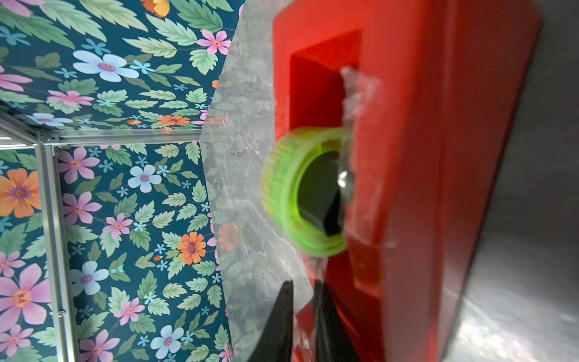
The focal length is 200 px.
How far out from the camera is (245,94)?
0.945 feet

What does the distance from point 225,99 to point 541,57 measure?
0.387 meters

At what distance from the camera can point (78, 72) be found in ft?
1.214

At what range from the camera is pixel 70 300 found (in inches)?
21.66

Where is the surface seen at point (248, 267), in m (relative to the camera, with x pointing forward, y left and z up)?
(0.385, 0.102, -0.165)

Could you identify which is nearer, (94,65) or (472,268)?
(472,268)

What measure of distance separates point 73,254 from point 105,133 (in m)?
0.336

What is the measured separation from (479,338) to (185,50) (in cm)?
48.5

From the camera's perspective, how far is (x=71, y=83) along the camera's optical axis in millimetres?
390

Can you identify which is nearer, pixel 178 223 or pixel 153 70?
pixel 153 70

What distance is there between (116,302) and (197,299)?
0.729 feet

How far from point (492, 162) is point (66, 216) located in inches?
35.43

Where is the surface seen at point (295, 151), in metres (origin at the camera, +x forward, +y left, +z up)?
(0.061, 0.002, 0.007)

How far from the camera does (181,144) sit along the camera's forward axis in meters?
0.748

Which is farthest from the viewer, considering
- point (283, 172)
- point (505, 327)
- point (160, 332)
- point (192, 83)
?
point (160, 332)

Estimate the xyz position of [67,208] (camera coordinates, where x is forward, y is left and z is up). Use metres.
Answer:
(0.575, 0.673, -0.089)

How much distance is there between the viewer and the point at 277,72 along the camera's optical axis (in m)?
0.074

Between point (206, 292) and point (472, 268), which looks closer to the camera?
point (472, 268)

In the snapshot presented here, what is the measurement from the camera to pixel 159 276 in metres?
0.667

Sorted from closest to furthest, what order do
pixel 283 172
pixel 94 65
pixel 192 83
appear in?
pixel 283 172
pixel 94 65
pixel 192 83

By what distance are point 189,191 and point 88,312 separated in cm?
40.1

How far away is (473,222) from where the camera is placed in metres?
0.075

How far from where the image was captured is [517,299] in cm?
7.8
